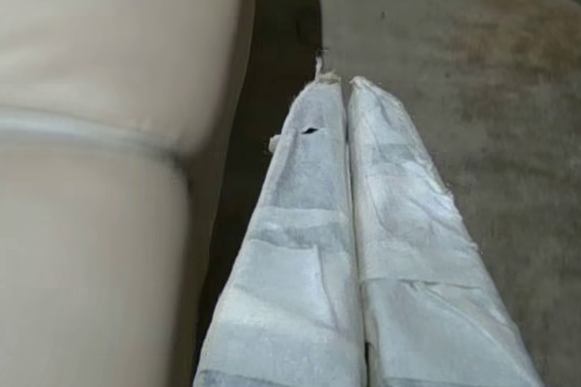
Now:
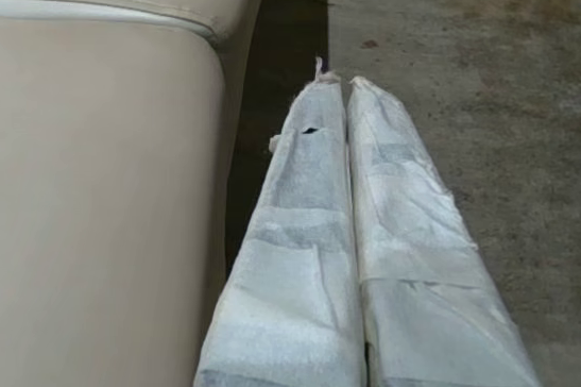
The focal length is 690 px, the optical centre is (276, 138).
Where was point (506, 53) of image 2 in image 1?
[512, 103]
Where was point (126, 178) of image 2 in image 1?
[61, 382]
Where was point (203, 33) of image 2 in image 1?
[167, 149]
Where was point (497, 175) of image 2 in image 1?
[504, 244]
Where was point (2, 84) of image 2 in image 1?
out of view
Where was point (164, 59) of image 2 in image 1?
[118, 199]
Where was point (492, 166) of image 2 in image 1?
[498, 233]
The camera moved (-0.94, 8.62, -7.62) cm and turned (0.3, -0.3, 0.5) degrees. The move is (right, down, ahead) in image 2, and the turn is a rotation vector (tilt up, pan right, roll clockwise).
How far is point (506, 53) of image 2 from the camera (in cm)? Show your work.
Match in image 1: (512, 103)
Lens distortion: small
Without the rotation = (512, 103) rotated by (-0.3, 0.3, -0.5) degrees = (516, 104)
Shift in y = 104 - 53 = 51 px
Pixels from centre = 104 - 138 = -34 px
Depth = (focal length * move down - pixels from centre * move ahead) / shift = (690 * 8.62 - (-34) * (-7.62)) / 51 = (5947.8 - 259.08) / 51 = 5688.72 / 51 = 111.5 cm
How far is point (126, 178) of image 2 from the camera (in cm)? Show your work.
Match in image 1: (61, 382)
Lens distortion: small
Without the rotation = (61, 382) rotated by (-0.3, 0.3, -0.5) degrees = (67, 388)
Shift in y = 388 - 178 = 210 px
Pixels from centre = 388 - 138 = 250 px
Depth = (focal length * move down - pixels from centre * move ahead) / shift = (690 * 8.62 - 250 * (-7.62)) / 210 = (5947.8 - (-1905)) / 210 = 7852.8 / 210 = 37.4 cm
